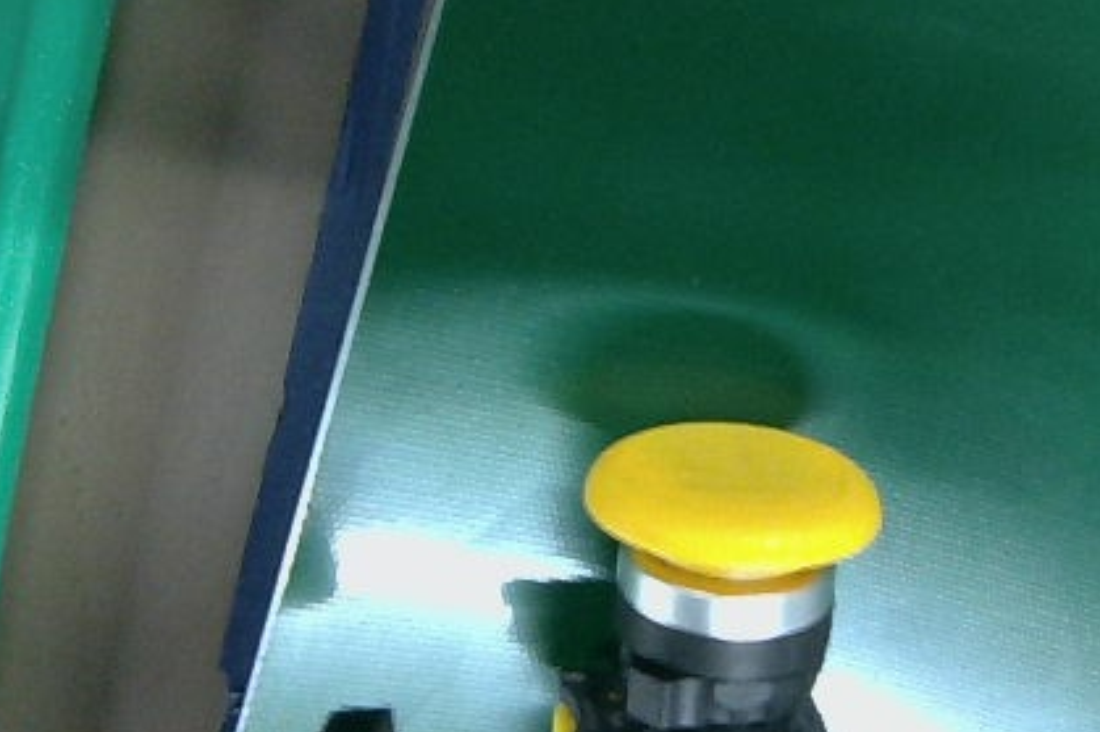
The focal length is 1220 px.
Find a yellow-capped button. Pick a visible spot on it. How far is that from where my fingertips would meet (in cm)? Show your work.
Where the fingertips would meet: pixel (759, 728), depth ≈ 16.0 cm
Yellow-capped button: pixel (720, 499), depth ≈ 15.9 cm
Ahead = object depth - fingertip depth = 15.9 - 16.0 = -0.1 cm
Right of the fingertips ≈ -0.5 cm
Down from the fingertips ≈ -3.0 cm
Total distance = √(ahead² + right² + down²) = √((-0.1)² + (-0.5)² + (-3.0)²) = 3.0 cm
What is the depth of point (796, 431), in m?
0.178
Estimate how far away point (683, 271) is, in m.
0.172
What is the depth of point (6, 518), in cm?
21.0
